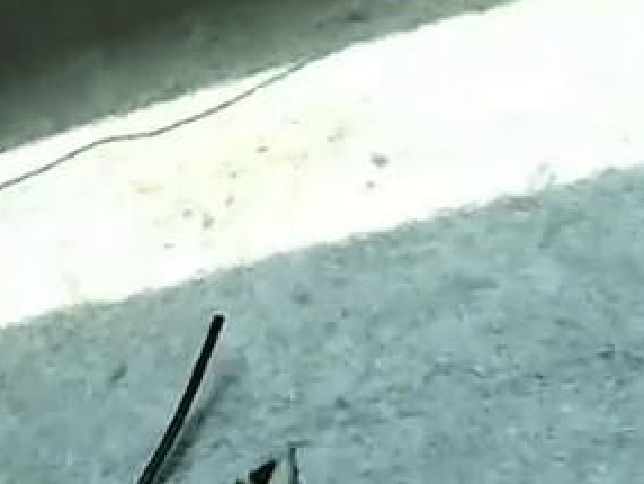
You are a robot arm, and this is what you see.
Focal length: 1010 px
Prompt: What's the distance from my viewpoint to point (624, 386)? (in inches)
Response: Maybe 10.7 inches.

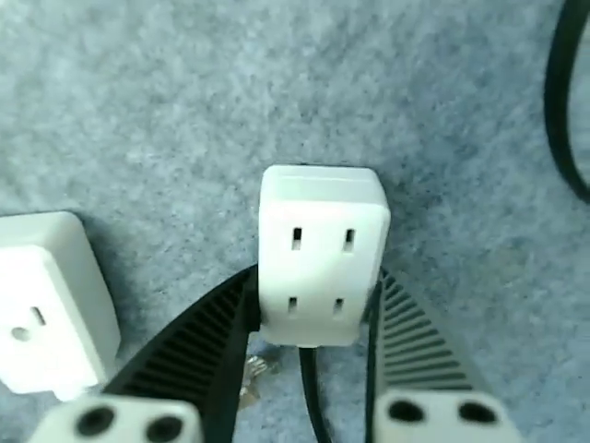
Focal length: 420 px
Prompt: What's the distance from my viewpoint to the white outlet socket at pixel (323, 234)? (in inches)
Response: Maybe 3.8 inches.

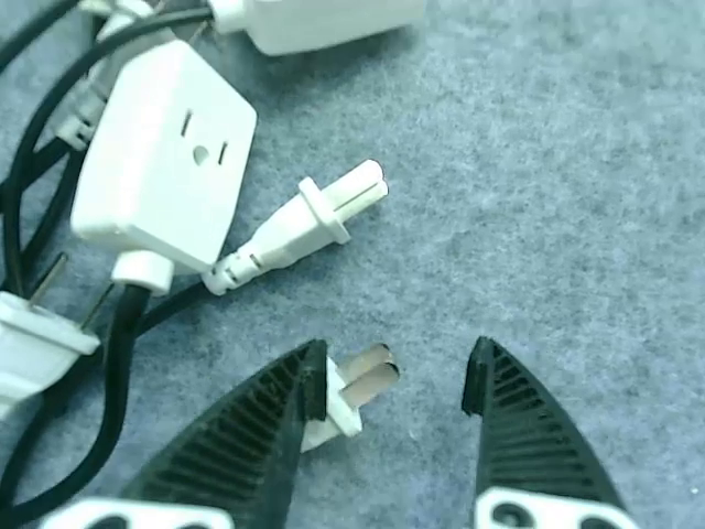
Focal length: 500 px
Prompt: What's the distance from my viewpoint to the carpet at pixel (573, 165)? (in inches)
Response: Maybe 5.7 inches.

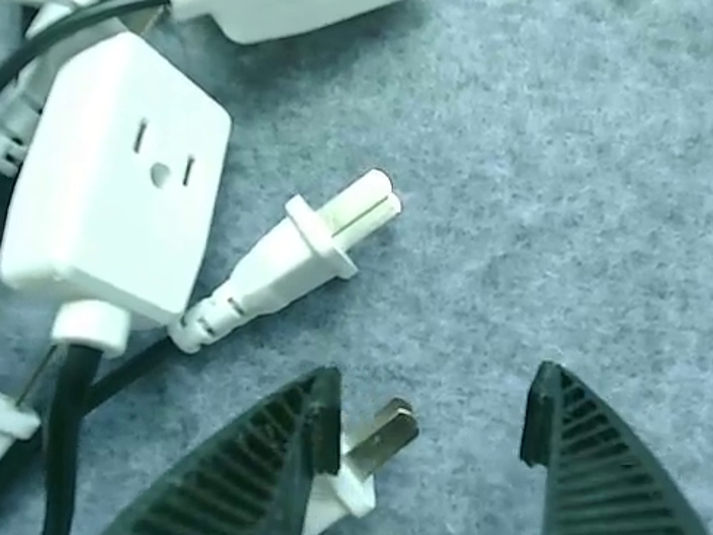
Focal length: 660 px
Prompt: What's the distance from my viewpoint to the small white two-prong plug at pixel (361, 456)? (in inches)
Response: Maybe 4.8 inches.

